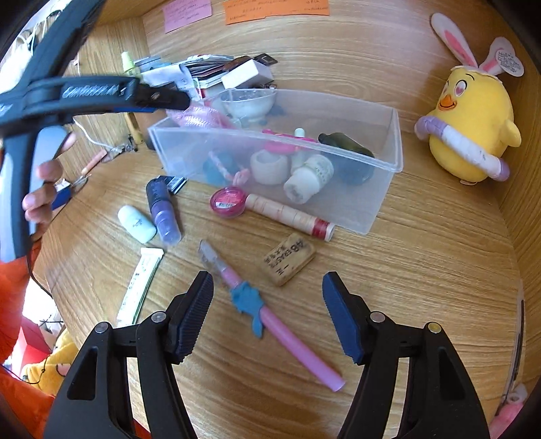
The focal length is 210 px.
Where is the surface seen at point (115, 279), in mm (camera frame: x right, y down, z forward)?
(-144, 53, 156)

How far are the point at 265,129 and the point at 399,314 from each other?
12.39 inches

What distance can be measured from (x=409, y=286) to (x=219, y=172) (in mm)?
202

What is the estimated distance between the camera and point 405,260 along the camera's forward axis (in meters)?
0.143

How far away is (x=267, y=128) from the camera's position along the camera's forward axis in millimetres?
316

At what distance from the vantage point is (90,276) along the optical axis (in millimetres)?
159

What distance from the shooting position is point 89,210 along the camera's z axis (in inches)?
9.42

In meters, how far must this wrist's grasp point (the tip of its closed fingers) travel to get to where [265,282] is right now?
0.019

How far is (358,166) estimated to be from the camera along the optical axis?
4.82 inches

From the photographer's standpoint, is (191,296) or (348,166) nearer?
(191,296)

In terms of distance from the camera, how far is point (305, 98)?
242 millimetres

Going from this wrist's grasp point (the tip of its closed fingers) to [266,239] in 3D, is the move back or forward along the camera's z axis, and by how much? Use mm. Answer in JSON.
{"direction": "forward", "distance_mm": 45}

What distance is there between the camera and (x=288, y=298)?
0.450ft

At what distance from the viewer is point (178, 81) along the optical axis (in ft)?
0.948

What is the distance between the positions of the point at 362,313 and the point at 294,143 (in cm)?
11.2

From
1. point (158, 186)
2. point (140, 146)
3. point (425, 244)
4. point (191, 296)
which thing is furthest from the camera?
point (140, 146)

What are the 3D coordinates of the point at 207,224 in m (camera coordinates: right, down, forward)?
(-0.056, 0.001, 0.193)

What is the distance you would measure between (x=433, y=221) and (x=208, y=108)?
0.823 feet

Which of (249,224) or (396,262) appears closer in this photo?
(396,262)

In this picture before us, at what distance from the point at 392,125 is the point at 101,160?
22.22 inches

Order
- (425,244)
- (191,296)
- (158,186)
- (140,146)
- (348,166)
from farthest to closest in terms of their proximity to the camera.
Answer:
1. (140,146)
2. (158,186)
3. (425,244)
4. (348,166)
5. (191,296)

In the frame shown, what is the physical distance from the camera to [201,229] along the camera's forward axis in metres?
0.189

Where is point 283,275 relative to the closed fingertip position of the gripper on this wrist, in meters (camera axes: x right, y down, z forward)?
(0.010, -0.001, 0.010)

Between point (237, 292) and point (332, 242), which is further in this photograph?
point (332, 242)

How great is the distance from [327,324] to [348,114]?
0.244 meters

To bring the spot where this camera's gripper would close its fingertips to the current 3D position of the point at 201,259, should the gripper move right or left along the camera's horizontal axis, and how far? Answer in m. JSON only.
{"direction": "left", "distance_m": 0.055}

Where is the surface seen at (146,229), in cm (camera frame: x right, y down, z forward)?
(-11.8, 0.6, 18.1)
